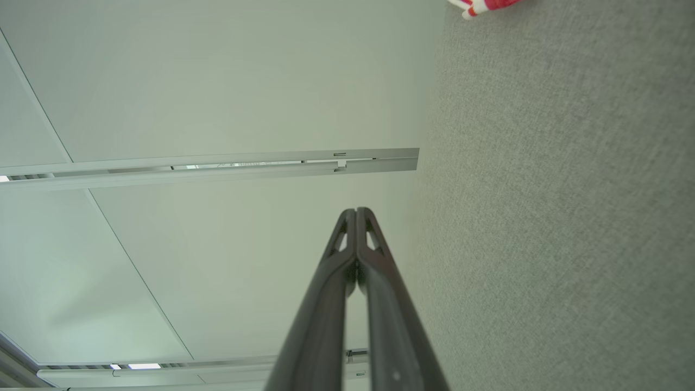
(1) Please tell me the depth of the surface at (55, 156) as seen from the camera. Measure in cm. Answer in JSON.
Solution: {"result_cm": 72.7}
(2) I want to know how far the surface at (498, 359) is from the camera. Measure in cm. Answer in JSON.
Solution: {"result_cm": 20.3}
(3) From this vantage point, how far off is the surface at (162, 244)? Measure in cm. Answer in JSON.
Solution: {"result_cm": 90.6}
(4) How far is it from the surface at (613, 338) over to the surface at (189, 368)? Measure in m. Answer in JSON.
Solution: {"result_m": 1.717}
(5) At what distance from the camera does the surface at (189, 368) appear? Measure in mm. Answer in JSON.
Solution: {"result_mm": 1320}
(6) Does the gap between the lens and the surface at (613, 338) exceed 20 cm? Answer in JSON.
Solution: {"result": false}
